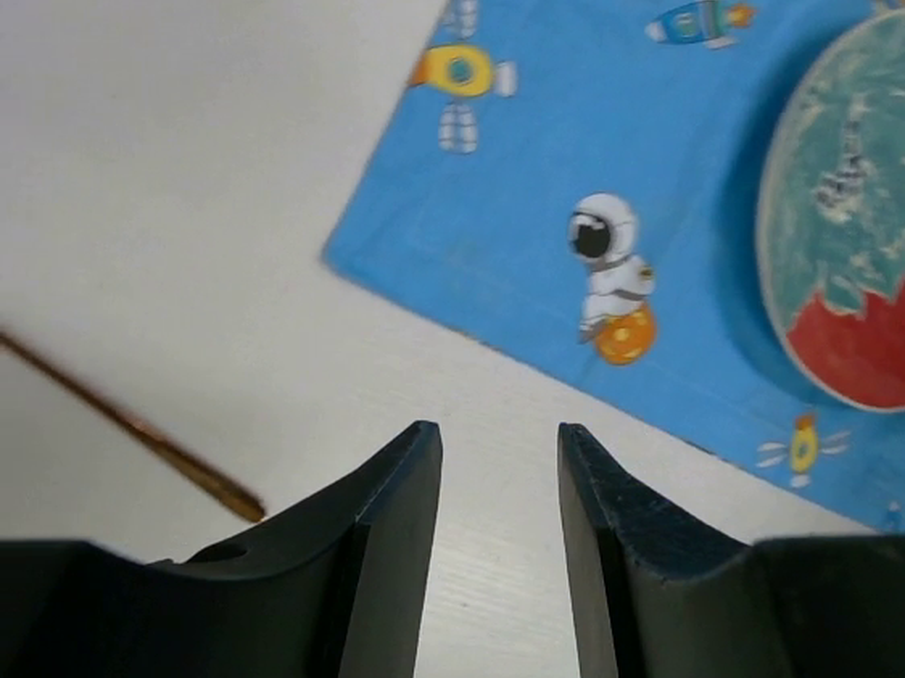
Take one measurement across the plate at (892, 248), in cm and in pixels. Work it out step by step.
True size: about 21.0 cm
Edge pixels: (893, 12), (893, 409)
Size in pixels = 409 - 12 = 397 px
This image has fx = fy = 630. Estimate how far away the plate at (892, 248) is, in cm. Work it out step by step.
Distance = focal length * true size / size in pixels = 630 * 21.0 / 397 = 33.3 cm
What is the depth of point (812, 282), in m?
0.340
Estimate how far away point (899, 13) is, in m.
0.313
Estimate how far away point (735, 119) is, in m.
0.317
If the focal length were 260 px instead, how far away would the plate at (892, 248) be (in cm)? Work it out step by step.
Distance = focal length * true size / size in pixels = 260 * 21.0 / 397 = 13.8 cm
